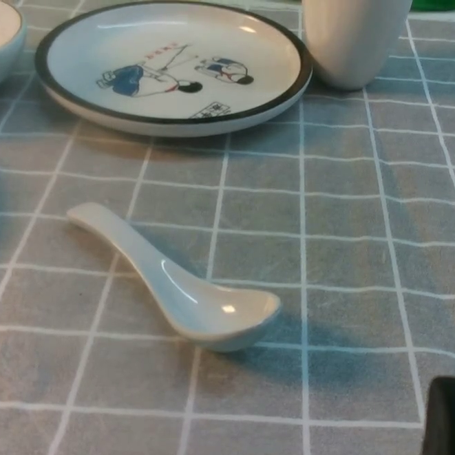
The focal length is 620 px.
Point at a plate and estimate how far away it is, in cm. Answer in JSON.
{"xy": [176, 69], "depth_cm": 46.3}
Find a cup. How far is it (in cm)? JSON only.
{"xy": [354, 28], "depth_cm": 42.3}
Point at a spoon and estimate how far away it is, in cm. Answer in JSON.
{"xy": [219, 315], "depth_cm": 28.0}
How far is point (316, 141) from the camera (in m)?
0.42
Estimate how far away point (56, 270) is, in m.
0.31
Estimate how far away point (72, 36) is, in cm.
45.9
